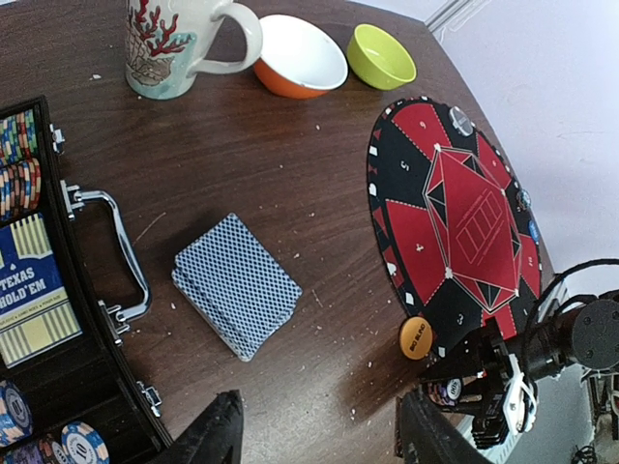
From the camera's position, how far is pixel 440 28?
693 millimetres

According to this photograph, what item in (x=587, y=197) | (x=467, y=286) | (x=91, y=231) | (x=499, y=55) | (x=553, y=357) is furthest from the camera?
(x=499, y=55)

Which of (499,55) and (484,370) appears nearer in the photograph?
(484,370)

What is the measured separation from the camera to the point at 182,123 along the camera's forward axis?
0.278 metres

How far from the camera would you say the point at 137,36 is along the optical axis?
0.638ft

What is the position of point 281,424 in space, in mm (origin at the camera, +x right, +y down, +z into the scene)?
(-32, 156, 247)

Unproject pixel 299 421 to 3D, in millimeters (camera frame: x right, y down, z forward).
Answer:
(-17, 158, 256)

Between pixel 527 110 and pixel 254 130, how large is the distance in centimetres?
65.9

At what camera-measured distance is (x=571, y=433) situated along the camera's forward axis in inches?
20.82

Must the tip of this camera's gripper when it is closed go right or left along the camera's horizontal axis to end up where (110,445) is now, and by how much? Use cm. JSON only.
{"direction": "left", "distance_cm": 14.1}

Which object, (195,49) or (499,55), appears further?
(499,55)

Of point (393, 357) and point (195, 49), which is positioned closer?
point (195, 49)

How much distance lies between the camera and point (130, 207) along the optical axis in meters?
0.235

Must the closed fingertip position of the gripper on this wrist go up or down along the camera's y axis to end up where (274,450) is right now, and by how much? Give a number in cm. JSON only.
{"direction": "down", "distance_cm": 12.5}

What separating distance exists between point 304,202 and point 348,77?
0.226 meters

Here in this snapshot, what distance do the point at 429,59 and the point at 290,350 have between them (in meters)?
0.638

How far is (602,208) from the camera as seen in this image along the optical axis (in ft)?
1.772

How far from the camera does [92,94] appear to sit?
23.5 cm

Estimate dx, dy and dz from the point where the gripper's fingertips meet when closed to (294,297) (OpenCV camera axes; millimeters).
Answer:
(-21, -7, 166)

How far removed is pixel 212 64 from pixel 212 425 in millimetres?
271

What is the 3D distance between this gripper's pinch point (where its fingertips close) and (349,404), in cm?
21.9

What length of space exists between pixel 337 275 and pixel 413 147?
24.3 centimetres

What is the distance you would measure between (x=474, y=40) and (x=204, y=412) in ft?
2.951

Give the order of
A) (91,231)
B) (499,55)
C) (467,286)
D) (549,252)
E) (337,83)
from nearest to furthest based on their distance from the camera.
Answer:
1. (91,231)
2. (337,83)
3. (467,286)
4. (499,55)
5. (549,252)

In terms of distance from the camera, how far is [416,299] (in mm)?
363

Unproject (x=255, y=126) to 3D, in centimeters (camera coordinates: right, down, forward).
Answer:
(-6.6, -12.0, 32.0)

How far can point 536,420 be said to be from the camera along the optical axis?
447mm
